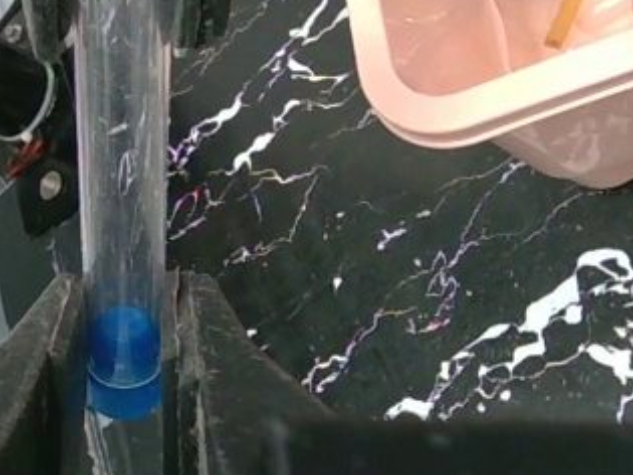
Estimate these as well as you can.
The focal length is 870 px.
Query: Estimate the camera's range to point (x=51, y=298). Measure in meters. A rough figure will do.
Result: The camera is 0.12 meters from point (x=51, y=298).
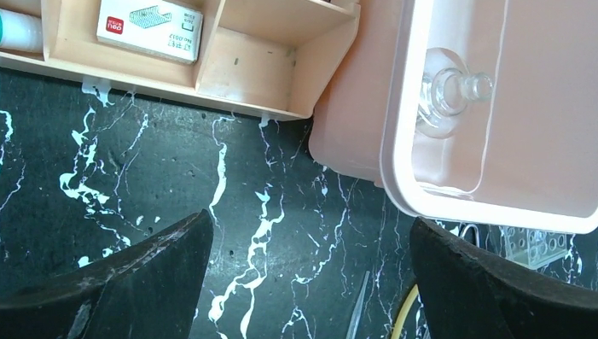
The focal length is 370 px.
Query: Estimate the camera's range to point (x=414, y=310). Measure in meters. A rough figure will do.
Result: The camera is 0.38 meters from point (x=414, y=310).
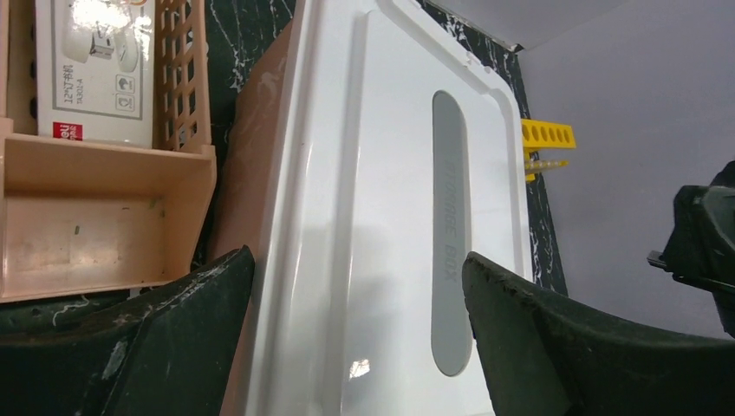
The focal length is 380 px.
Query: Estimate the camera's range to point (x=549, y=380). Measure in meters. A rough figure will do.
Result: The camera is 0.08 meters from point (x=549, y=380).
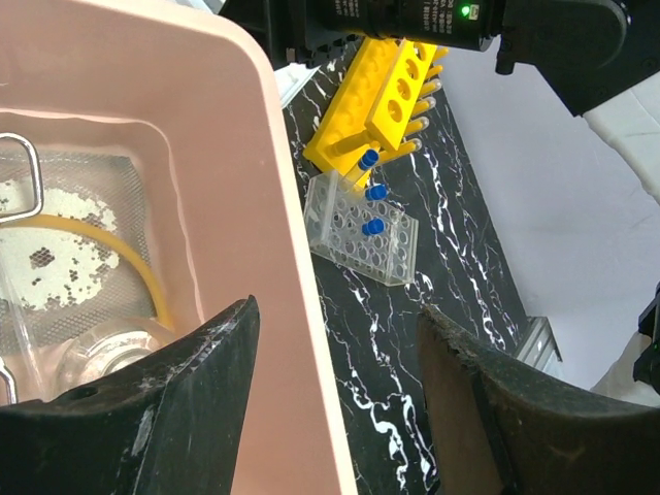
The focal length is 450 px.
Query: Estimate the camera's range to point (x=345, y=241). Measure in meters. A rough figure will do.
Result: The camera is 0.43 meters from point (x=345, y=241).
